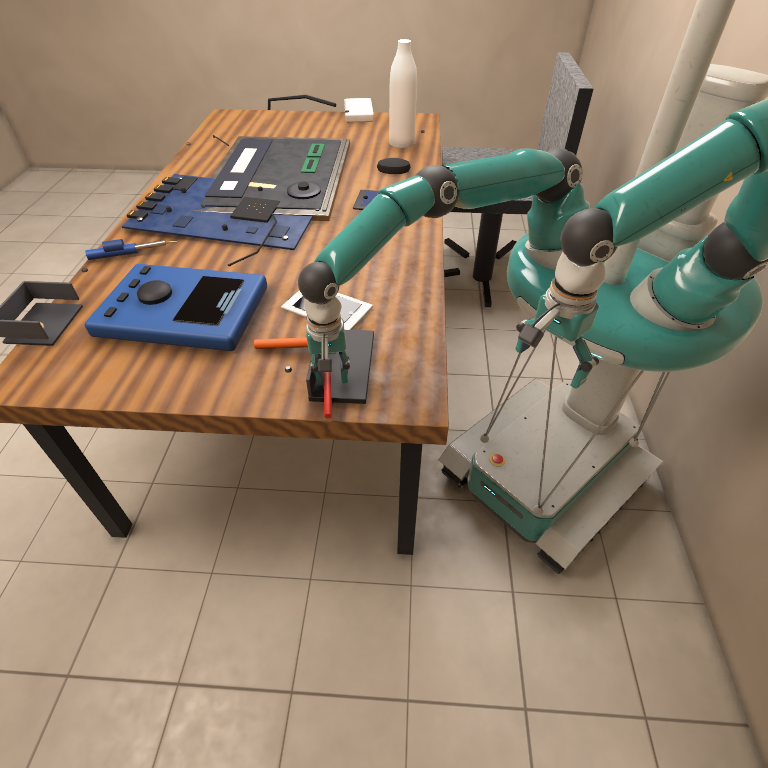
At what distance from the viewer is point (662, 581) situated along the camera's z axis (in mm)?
1542

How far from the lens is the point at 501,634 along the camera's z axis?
1.439m

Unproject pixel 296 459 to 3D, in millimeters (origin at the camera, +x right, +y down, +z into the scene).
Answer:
(-314, 271, 1853)

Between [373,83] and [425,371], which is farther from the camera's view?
[373,83]

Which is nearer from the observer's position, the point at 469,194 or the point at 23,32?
the point at 469,194

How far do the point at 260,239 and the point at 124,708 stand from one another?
1.297 metres

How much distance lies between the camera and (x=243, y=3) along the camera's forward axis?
2815 mm

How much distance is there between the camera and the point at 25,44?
302.5 cm

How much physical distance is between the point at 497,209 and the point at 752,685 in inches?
68.31

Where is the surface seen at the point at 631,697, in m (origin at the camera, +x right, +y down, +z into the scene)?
(0.638, 0.808, 1.331)

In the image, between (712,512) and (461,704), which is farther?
(712,512)

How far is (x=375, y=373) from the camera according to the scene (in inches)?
44.66

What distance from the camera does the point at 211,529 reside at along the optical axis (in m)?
1.663

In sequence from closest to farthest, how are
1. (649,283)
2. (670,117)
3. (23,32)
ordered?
1. (670,117)
2. (649,283)
3. (23,32)

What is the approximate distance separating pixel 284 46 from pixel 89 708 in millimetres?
3205

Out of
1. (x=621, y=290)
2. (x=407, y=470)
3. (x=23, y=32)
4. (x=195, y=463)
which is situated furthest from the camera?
(x=23, y=32)

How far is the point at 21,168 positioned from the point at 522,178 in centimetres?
381.4

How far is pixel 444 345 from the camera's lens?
1.198 m

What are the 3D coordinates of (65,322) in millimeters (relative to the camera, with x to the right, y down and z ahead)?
(-768, -148, 1247)

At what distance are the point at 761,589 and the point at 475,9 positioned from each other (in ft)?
9.700

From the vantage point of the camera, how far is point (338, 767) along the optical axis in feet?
4.038

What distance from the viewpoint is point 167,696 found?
1335mm

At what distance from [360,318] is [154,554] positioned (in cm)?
101.2
